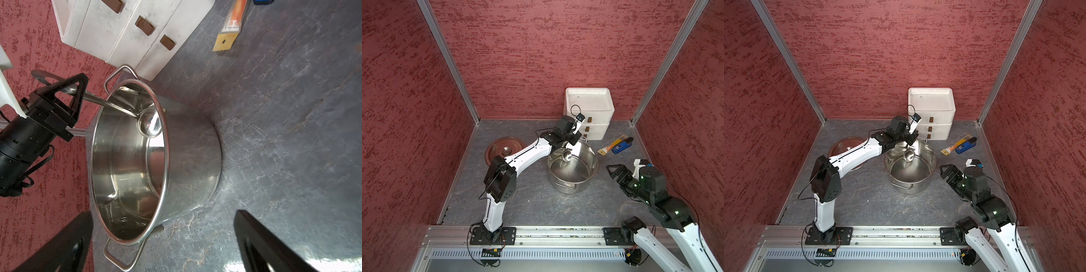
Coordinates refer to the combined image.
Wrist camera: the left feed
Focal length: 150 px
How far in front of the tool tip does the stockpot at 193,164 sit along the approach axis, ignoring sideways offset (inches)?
Roughly 4.9 in
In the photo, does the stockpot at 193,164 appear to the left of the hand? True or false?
False
